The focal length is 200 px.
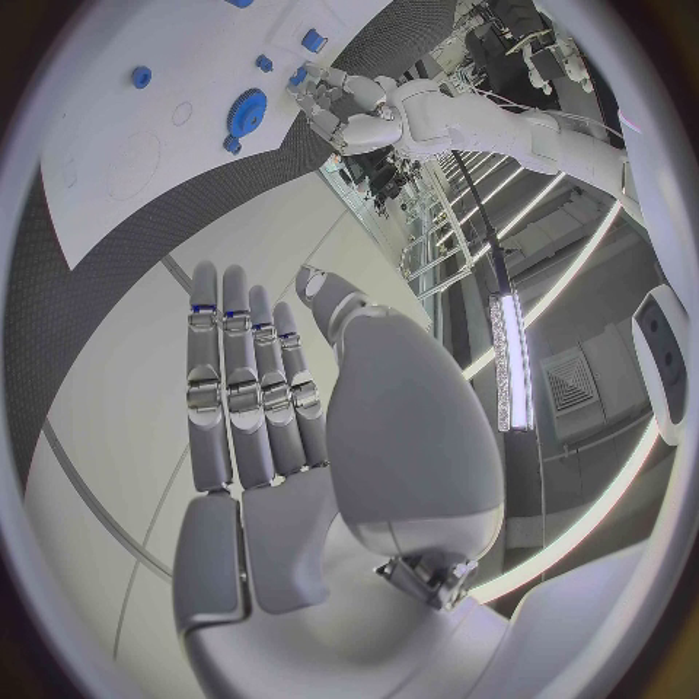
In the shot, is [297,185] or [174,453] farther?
[297,185]

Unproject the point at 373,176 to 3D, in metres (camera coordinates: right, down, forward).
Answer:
(0.268, -1.207, 1.442)

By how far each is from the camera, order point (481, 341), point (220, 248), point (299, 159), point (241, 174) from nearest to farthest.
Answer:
point (241, 174) → point (299, 159) → point (220, 248) → point (481, 341)

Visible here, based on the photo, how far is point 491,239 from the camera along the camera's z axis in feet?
1.746

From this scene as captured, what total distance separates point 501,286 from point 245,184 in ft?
2.436

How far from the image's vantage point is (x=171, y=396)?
74.8cm

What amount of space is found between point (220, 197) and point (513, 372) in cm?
76.6

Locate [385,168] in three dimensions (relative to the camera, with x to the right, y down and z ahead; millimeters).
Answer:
(355, -1220, 1350)

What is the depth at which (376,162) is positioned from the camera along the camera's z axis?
4.433ft

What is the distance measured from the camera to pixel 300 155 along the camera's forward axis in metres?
0.401

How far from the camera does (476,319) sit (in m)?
2.344

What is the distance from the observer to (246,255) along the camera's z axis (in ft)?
3.188

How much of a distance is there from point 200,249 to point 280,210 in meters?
0.499

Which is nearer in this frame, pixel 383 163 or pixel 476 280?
pixel 383 163

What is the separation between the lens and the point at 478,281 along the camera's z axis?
8.123ft

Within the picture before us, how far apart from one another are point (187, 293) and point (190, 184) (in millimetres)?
855

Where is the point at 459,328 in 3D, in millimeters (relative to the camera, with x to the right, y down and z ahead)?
(1694, -257, 2551)

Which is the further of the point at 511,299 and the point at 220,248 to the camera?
the point at 220,248

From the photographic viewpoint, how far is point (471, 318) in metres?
2.434

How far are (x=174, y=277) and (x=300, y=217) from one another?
773 millimetres

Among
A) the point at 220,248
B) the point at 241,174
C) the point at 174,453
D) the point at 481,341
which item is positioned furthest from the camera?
the point at 481,341

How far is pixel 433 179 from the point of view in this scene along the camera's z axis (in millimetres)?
959

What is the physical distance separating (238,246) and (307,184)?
0.548 metres
